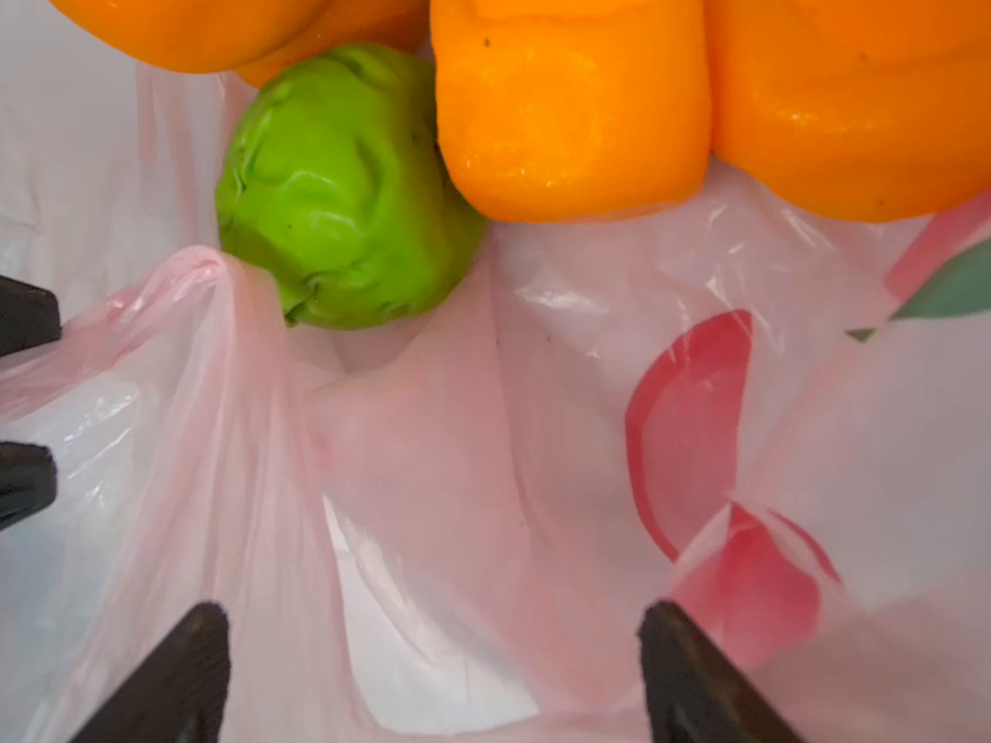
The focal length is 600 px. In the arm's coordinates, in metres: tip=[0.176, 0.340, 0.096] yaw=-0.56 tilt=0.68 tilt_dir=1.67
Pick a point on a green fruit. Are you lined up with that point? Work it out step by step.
Green fruit: pixel (345, 187)
Where the gripper would land if lowered vertically: (552, 501)
Error right in the picture ≈ -0.029 m
Error up in the picture ≈ 0.074 m
Picture right, in the arm's axes = (cos(yaw), sin(yaw)) = (cos(-0.56), sin(-0.56)) = (0.847, -0.531)
Picture up, in the arm's axes = (-sin(yaw), cos(yaw)) = (0.531, 0.847)
Move = error right × picture right + error up × picture up = -0.029 × (0.847, -0.531) + 0.074 × (0.531, 0.847) = (0.015, 0.078) m
New position = tip + move = (0.176, 0.340) + (0.015, 0.078) = (0.191, 0.418) m
Length of the move = √(0.015² + 0.078²) = 0.079 m
Lined up (within 0.02 m)? 0.079 ≥ 0.02, so no
